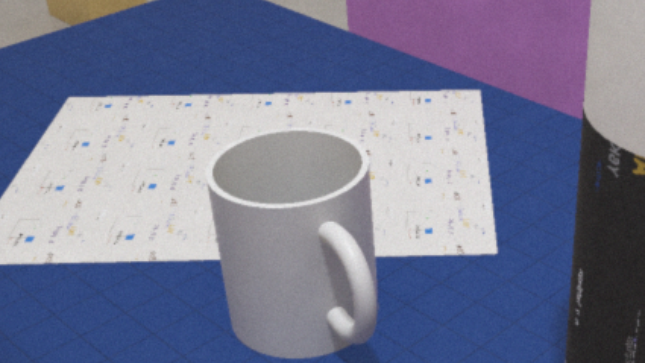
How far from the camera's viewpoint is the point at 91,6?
251.9 centimetres

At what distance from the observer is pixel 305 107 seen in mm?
715

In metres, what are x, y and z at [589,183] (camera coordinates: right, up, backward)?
(0.093, 0.000, -0.341)

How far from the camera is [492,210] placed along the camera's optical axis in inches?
22.76

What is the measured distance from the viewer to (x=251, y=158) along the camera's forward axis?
49.8cm

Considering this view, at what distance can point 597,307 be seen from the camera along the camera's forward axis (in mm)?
355

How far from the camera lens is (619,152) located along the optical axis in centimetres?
31.8

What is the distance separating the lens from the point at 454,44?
98.2cm

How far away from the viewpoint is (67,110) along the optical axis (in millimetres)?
736

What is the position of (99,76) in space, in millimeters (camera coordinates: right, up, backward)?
(-165, 77, -783)

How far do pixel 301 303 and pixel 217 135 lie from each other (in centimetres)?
24.7

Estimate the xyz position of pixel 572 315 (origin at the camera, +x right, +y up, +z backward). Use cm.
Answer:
(9.8, -5.2, -37.8)

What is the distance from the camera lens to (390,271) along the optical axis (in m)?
0.53
